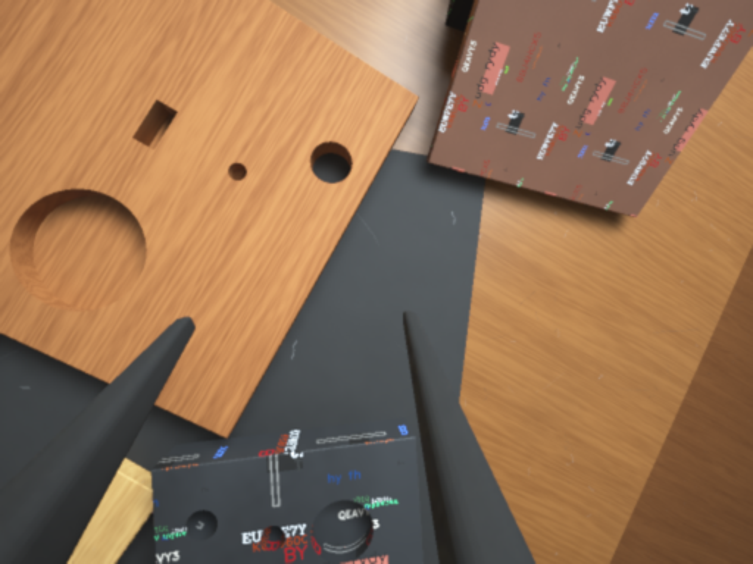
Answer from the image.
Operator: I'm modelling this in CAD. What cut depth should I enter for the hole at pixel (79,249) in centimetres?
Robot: Around 1.0cm.
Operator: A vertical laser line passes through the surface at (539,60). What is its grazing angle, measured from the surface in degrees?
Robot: Around 59 deg.
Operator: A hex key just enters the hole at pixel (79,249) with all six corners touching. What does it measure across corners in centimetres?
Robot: Around 5.5cm.
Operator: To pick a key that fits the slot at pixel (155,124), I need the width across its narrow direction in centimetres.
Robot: Around 1.1cm.
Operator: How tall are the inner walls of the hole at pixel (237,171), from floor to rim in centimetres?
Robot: Around 0.8cm.
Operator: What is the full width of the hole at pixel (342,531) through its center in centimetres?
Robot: Around 2.9cm.
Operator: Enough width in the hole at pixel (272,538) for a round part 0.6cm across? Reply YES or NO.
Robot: YES.
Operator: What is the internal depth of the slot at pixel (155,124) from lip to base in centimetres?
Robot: Around 1.2cm.
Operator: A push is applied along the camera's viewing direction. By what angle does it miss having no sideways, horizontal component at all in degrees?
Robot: Around 7 deg.
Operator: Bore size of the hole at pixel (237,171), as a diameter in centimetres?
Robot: Around 0.9cm.
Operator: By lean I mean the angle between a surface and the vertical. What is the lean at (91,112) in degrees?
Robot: Around 90 deg.
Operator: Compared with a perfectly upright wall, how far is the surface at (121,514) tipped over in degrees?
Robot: Around 90 deg.
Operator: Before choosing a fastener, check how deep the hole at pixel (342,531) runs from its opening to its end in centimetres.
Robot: Around 0.9cm.
